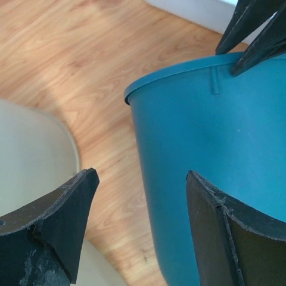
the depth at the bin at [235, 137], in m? 0.246 m
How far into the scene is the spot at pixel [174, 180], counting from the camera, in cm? 27.5 cm
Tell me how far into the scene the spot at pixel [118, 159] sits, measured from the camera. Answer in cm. 48.4 cm
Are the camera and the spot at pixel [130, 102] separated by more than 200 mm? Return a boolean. True
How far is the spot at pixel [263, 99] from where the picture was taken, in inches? 9.6 in
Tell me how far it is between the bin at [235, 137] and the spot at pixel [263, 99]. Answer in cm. 4.4 cm
